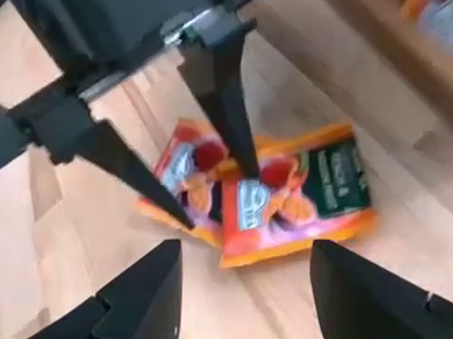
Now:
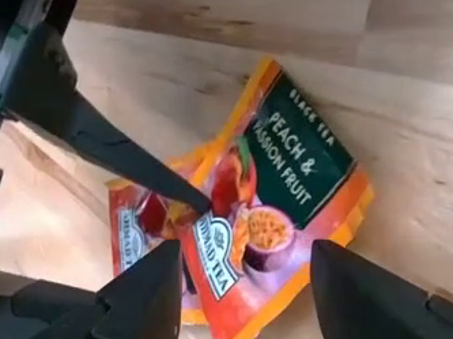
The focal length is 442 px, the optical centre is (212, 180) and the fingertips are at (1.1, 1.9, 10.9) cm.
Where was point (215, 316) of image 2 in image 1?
[232, 239]
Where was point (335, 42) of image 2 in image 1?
[392, 140]
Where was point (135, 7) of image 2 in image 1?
[272, 25]
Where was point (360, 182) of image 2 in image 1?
[367, 216]
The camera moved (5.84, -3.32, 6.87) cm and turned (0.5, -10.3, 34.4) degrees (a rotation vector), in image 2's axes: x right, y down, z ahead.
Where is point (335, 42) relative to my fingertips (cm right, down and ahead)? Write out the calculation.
Same point in image 1: (392, 140)
Lens distortion: small
With the camera's turn undone = (392, 140) rotated by (-0.5, 10.3, -34.4) degrees = (428, 13)
Parallax in x = 428 − 335 = 93 px
Pixels from centre = 428 − 212 = 216 px
Depth = (focal length × move right − pixels from centre × move ahead) / parallax = (442 × 5.84 − 216 × 6.87) / 93 = (2581.28 − 1483.92) / 93 = 1097.36 / 93 = 11.8 cm
Right of the camera = (x − centre x) × depth / focal length = (335 − 212) × 11.8 / 442 = 3.3 cm
Down from the camera = (y − centre y) × depth / focal length = (42 − 180) × 11.8 / 442 = -3.7 cm
Offset = (right, down, depth) − fingertips = (3.3, -3.7, 11.8) − (1.1, 1.9, 10.9) = (2.2, -5.6, 0.9) cm
Would the fingertips close on that exact spot? no
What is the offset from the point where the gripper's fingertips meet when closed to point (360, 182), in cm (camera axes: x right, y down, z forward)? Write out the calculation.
Same point in image 1: (367, 216)
Lens distortion: small
With the camera's turn undone = (367, 216) rotated by (-0.5, 10.3, -34.4) degrees = (452, 96)
Parallax in x = 452 − 360 = 92 px
Pixels from centre = 452 − 212 = 240 px
Depth = (focal length × move right − pixels from centre × move ahead) / parallax = (442 × 5.84 − 240 × 6.87) / 92 = (2581.28 − 1648.8) / 92 = 932.48 / 92 = 10.1 cm
Right of the camera = (x − centre x) × depth / focal length = (360 − 212) × 10.1 / 442 = 3.4 cm
Down from the camera = (y − centre y) × depth / focal length = (182 − 180) × 10.1 / 442 = 0.0 cm
Offset = (right, down, depth) − fingertips = (3.4, 0.0, 10.1) − (1.1, 1.9, 10.9) = (2.3, -1.9, -0.8) cm
Would the fingertips close on that exact spot? no
